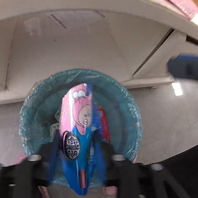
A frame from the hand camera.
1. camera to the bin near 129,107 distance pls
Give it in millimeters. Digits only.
284
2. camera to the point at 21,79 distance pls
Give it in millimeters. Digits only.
399
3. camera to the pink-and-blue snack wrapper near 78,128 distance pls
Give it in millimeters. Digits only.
109
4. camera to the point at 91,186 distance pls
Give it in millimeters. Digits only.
193
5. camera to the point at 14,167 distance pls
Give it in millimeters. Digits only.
64
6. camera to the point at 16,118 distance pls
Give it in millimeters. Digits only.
436
